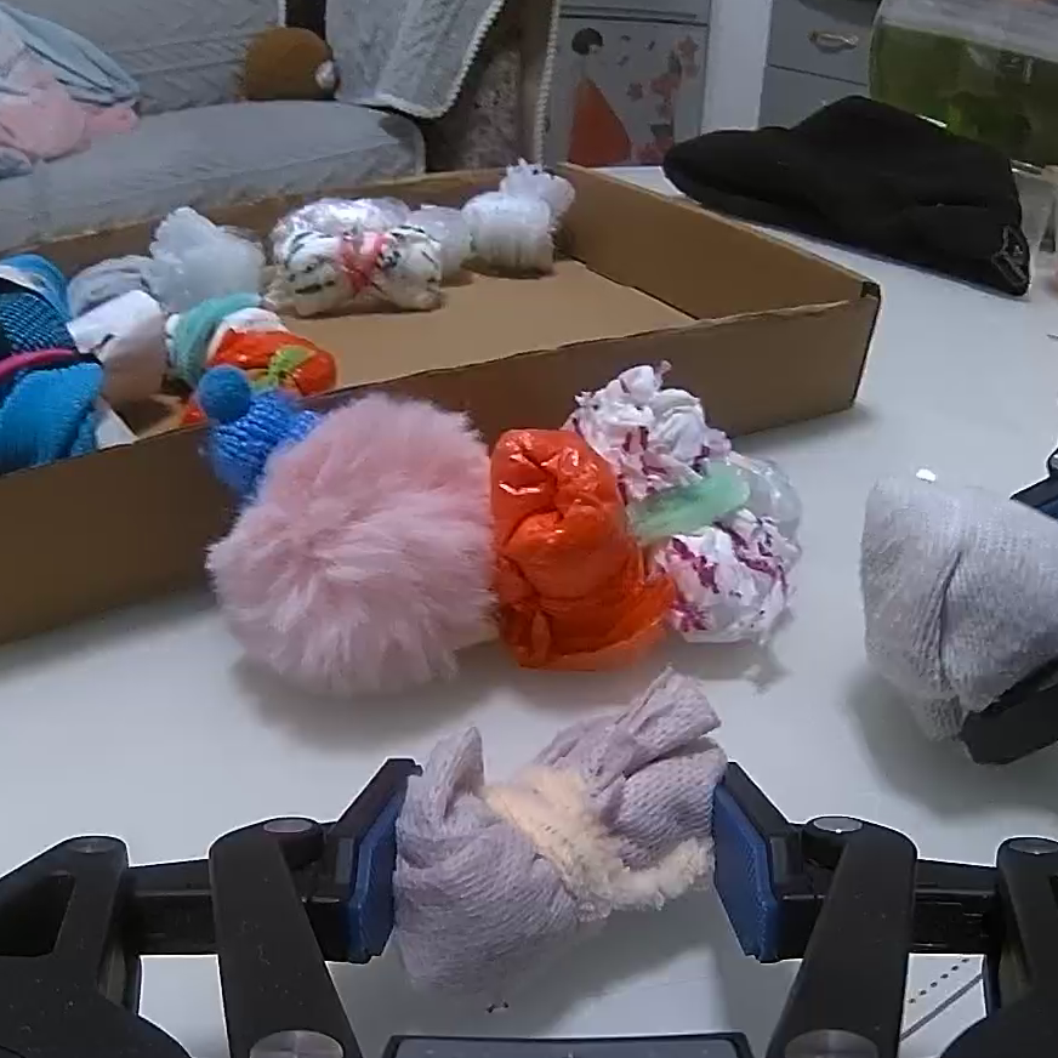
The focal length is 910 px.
Operator: gripper aperture needed for the pink pompom? Reply in plain English. If something is missing from the image, reply "not visible".
Robot: Width-wise, the pink pompom comes in at 5.7 cm.
Operator: shallow cardboard box visible? Write 1 for yes and 0 for no.
Robot: 1
Operator: Find a grey sofa. Give the pixel, then the depth in cm. If something is missing from the image, reply "not visible".
Robot: <148, 134>, 125.0 cm
Operator: Guess how far the black cloth is from the lens. Reply in plain English. If something is missing from the image, reply "not visible".
Robot: The picture puts the black cloth at a depth of 52.3 cm.
